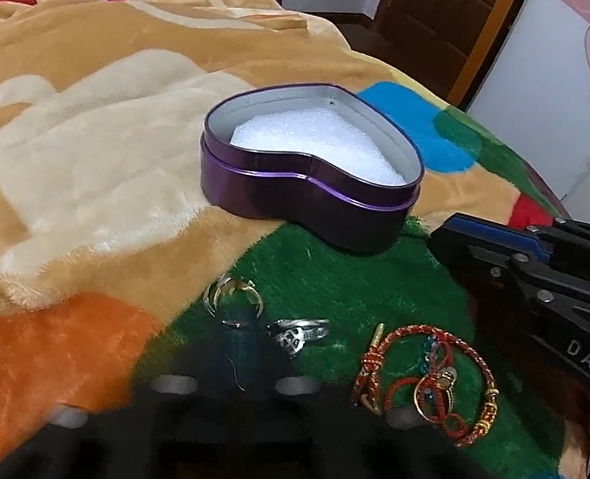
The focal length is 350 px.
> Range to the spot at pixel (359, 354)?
12.9 centimetres
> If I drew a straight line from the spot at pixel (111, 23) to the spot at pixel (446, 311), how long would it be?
29.1 centimetres
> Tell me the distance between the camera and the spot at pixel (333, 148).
17.5 centimetres
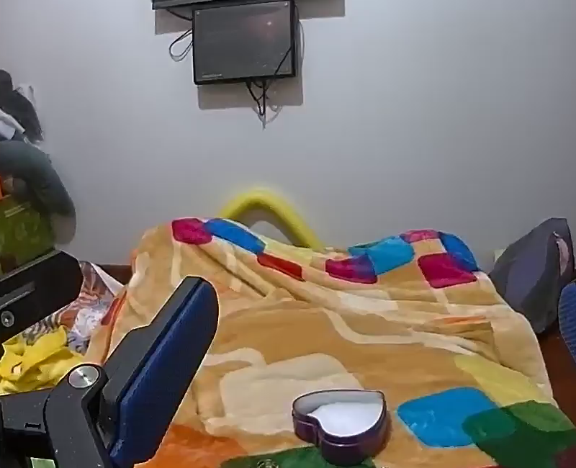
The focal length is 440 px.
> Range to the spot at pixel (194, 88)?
166.0 centimetres
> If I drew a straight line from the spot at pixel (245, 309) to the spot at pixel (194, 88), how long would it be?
122.1 centimetres
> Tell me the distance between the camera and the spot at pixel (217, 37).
150.9 centimetres
